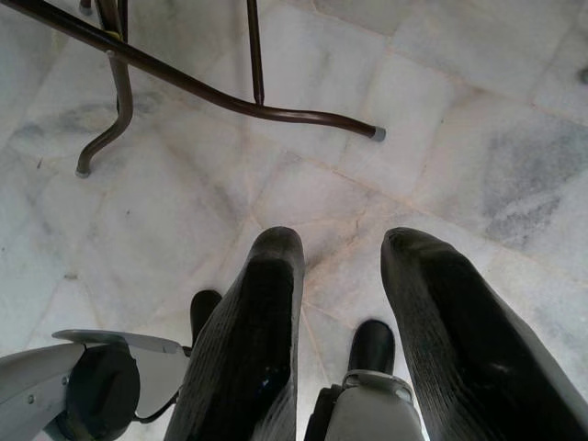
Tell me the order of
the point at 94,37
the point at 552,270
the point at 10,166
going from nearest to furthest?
the point at 94,37 → the point at 552,270 → the point at 10,166

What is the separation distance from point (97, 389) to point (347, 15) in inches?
30.06

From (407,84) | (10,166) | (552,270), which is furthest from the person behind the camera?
(10,166)

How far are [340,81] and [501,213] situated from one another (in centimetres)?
38.4

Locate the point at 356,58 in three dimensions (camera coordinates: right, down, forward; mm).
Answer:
(122, -320, 732)

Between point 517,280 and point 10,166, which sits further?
point 10,166

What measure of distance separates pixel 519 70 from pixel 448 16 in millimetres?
169

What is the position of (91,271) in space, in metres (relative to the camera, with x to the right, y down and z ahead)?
(-0.421, 0.107, 0.767)

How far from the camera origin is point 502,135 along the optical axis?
654 mm

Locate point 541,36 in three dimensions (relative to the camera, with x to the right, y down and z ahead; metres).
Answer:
(0.454, -0.337, 0.677)

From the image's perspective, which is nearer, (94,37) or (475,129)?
(94,37)

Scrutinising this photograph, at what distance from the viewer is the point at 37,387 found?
0.27 meters

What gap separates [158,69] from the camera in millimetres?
488

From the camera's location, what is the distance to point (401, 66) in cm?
71.2

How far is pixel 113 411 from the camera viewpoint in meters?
0.32

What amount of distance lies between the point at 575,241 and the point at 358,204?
1.160ft

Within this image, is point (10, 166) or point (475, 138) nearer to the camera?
point (475, 138)

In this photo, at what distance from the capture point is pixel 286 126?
2.411ft

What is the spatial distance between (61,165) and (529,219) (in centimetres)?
95.2

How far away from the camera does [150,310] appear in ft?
2.38

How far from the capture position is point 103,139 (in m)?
0.68

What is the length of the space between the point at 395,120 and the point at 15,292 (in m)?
0.87

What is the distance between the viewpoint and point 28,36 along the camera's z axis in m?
0.93
